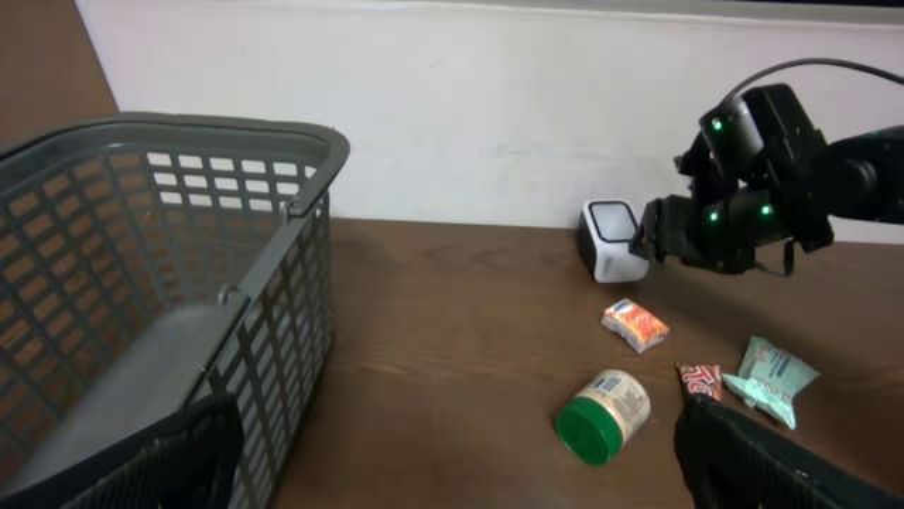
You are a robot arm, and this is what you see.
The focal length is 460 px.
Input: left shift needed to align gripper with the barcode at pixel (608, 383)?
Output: no
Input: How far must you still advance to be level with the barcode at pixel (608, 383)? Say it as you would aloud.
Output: three hundred four millimetres
